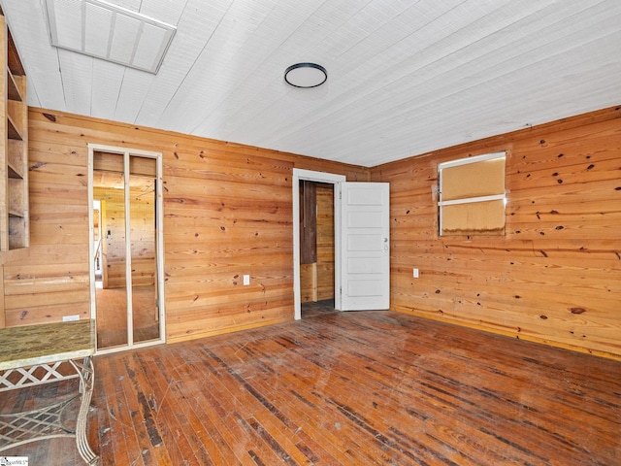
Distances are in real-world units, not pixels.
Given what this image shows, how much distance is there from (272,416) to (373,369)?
106 centimetres

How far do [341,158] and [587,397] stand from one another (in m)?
3.72

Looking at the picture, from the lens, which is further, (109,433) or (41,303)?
(41,303)

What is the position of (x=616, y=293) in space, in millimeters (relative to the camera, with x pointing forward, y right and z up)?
(2883, 2810, -557)

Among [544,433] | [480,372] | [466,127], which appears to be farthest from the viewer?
[466,127]

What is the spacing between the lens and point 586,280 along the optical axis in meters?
3.05

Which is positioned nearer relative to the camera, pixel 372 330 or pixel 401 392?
pixel 401 392

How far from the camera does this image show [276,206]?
4.25 m

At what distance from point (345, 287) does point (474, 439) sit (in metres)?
3.06

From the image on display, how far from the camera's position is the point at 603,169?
9.70 feet

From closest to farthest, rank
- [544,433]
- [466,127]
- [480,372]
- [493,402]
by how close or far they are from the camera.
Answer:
[544,433] < [493,402] < [480,372] < [466,127]

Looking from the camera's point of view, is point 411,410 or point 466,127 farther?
point 466,127

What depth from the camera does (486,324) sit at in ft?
12.4

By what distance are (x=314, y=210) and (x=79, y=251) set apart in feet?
10.9

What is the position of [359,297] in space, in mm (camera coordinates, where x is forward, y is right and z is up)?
(4836, 754, -993)

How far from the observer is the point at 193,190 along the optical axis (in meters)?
3.60

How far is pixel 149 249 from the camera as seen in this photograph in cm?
607

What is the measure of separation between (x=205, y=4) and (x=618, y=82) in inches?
118

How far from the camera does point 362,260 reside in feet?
15.9

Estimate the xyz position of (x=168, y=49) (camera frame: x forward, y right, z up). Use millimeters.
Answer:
(1940, -878, 1136)

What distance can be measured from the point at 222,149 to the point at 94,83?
5.01 feet

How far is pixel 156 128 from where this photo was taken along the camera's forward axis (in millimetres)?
3375

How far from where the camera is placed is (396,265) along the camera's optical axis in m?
4.86
